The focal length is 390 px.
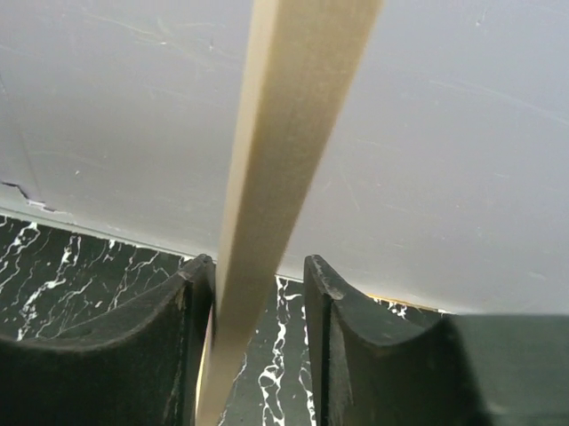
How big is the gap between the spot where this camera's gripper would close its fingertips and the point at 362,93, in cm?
22.9

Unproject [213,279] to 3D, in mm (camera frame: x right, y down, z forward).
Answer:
(-26, 24, 138)

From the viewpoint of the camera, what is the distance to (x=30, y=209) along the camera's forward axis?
0.504 metres

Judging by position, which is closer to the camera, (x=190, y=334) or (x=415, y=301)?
(x=190, y=334)

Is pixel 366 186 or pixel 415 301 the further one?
pixel 415 301

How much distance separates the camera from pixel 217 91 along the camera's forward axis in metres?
0.344

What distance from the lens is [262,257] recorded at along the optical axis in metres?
0.098

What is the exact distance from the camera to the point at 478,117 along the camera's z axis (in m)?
0.329

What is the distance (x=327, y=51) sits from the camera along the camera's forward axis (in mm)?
62

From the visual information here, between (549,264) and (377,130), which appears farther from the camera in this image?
(549,264)

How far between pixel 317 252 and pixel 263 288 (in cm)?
39.3

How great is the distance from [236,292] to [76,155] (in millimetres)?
401

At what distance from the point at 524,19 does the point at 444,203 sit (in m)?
0.185

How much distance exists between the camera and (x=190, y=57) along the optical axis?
32.3cm

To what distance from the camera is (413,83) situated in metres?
0.315

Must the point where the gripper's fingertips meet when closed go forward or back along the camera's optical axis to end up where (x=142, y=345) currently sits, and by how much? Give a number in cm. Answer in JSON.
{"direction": "back", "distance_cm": 8.1}

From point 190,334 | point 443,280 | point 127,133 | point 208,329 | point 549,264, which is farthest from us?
point 443,280

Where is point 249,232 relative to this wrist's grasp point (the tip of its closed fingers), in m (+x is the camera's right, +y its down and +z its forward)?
(0.003, -0.015, -0.057)

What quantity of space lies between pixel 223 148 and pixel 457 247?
29.1cm

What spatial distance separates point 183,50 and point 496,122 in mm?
271

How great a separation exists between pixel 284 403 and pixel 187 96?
1.119ft

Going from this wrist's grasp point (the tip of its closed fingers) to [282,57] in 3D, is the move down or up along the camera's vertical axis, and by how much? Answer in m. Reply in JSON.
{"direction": "up", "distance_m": 0.044}

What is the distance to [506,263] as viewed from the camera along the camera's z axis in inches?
18.19

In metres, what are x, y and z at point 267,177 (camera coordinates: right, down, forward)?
(-0.004, -0.007, 0.080)

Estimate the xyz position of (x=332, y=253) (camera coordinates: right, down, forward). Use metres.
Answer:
(0.061, 0.052, 0.492)

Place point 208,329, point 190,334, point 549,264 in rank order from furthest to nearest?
point 549,264 > point 208,329 > point 190,334

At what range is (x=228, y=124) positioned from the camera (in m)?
0.369
